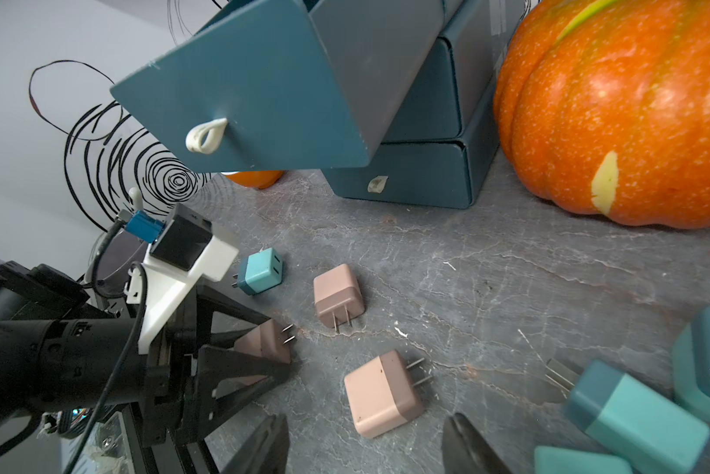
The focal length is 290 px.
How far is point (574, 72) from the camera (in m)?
0.176
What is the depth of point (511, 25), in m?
0.276
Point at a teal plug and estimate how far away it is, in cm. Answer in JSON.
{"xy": [615, 408], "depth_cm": 13.8}
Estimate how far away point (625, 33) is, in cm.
15.9
